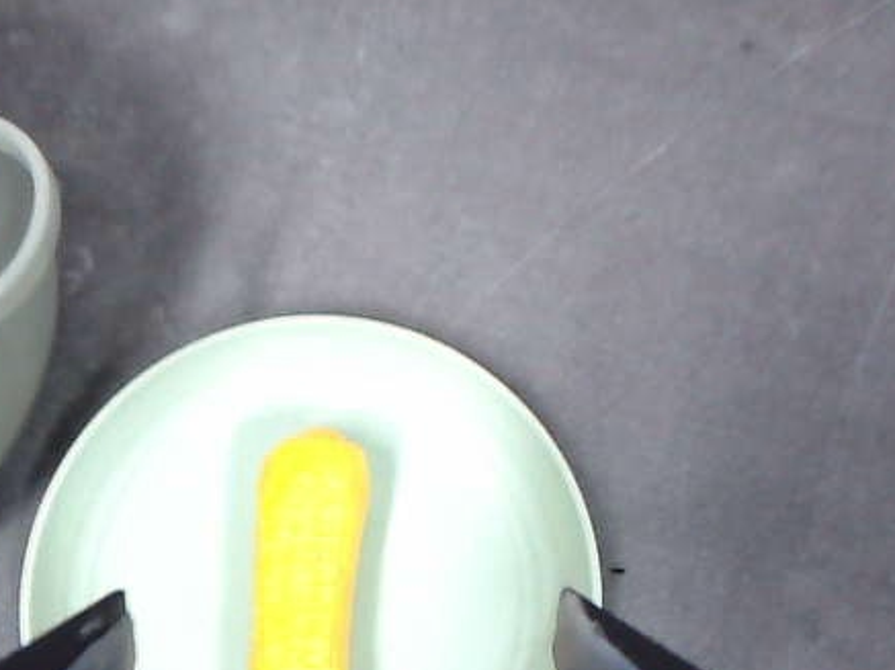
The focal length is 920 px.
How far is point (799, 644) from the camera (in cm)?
33.4
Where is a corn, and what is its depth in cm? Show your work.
Pixel: (314, 494)
Opposite edges: (254, 631), (348, 640)
Size in pixels = √((348 - 254)² + (640 - 631)²) = 94 px
Real size ≈ 3.1 cm
Depth = focal length × real size / size in pixels = 920 × 3.1 / 94 = 30.3 cm
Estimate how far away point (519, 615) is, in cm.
33.4
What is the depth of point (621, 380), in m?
0.368
